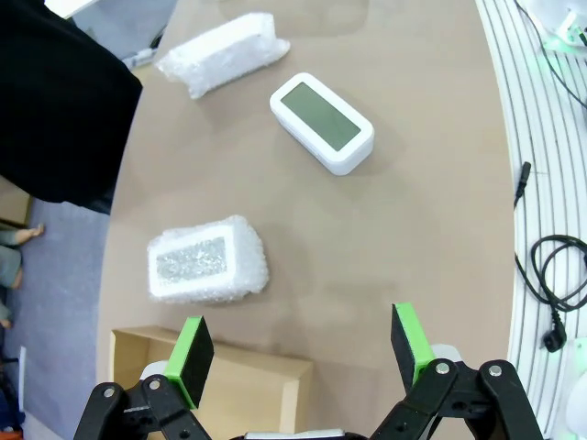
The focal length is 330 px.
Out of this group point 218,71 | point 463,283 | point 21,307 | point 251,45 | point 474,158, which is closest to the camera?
point 463,283

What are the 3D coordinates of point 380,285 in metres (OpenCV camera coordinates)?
(0.098, 0.071, 0.381)

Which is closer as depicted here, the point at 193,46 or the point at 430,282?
the point at 430,282

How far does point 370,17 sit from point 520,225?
0.421m

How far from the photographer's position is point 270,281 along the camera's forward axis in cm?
41.3

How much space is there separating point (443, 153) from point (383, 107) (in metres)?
0.102

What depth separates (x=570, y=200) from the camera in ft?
1.479

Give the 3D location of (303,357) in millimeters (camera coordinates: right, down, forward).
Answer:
(7, 160, 385)

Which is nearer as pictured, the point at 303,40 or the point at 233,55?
the point at 233,55

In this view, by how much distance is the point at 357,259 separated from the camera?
39.4 centimetres

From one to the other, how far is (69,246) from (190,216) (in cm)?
182.5

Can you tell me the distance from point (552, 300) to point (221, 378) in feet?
1.681

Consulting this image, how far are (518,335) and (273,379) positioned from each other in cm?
39.1

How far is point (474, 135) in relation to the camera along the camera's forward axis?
38.7 cm

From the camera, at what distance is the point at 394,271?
380mm

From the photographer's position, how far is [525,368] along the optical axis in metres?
0.422

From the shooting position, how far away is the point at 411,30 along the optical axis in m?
0.437

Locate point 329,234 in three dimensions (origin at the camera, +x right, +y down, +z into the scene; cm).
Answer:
(4.0, 1.1, 40.8)

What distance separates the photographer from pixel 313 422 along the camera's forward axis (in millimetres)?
365

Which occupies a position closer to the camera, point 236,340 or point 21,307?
point 236,340

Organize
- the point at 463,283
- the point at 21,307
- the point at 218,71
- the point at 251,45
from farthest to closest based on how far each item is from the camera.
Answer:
the point at 21,307 → the point at 218,71 → the point at 251,45 → the point at 463,283

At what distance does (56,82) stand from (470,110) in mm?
666

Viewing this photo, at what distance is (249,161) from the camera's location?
45.3 cm
